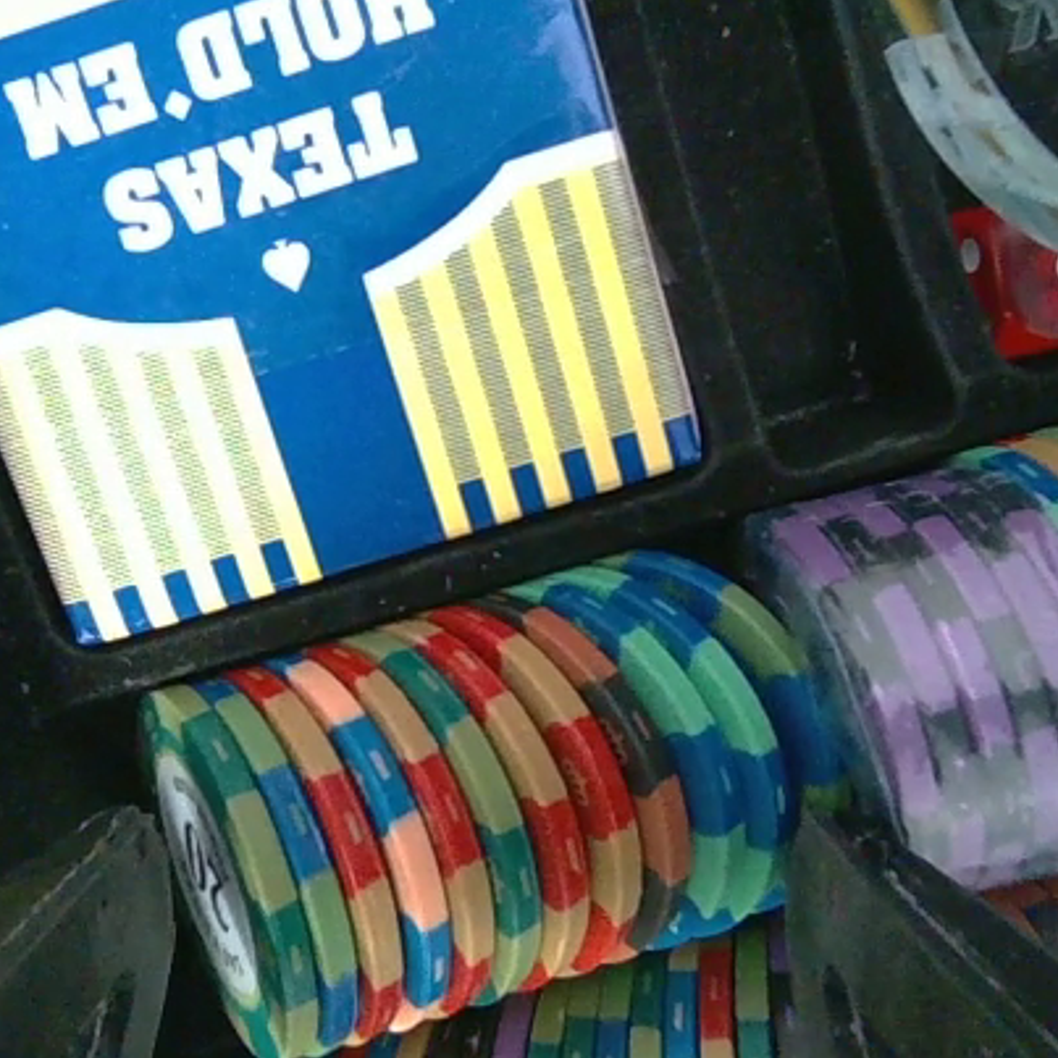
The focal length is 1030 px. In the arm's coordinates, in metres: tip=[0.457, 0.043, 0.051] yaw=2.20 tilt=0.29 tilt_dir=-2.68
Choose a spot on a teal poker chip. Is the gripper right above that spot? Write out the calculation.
Teal poker chip: at (221, 836)
Where the gripper would land: (481, 871)
Offset right in the picture ≈ -0.023 m
Offset up in the picture ≈ 0.006 m
Picture right, in the arm's axes = (cos(yaw), sin(yaw)) = (cos(2.20), sin(2.20)) = (-0.589, 0.808)
Picture up, in the arm's axes = (-sin(yaw), cos(yaw)) = (-0.808, -0.589)
Move = offset right · picture right + offset up · picture up = -0.023 · (-0.589, 0.808) + 0.006 · (-0.808, -0.589) = (0.009, -0.022) m
New position = tip + move = (0.457, 0.043) + (0.009, -0.022) = (0.466, 0.021) m
Length of the move = √(0.009² + (-0.022)²) = 0.024 m
Lined up (within 0.02 m)? 0.024 ≥ 0.02, so no
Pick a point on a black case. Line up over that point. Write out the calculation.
Black case: at (828, 324)
Where the gripper would land: (481, 871)
Offset right in the picture ≈ 0.041 m
Offset up in the picture ≈ 0.051 m
Picture right, in the arm's axes = (cos(yaw), sin(yaw)) = (cos(2.20), sin(2.20)) = (-0.589, 0.808)
Picture up, in the arm's axes = (-sin(yaw), cos(yaw)) = (-0.808, -0.589)
Move = offset right · picture right + offset up · picture up = 0.041 · (-0.589, 0.808) + 0.051 · (-0.808, -0.589) = (-0.065, 0.003) m
New position = tip + move = (0.457, 0.043) + (-0.065, 0.003) = (0.392, 0.046) m
Length of the move = √((-0.065)² + 0.003²) = 0.065 m
Lined up already (within 0.02 m)? 0.065 ≥ 0.02, so no
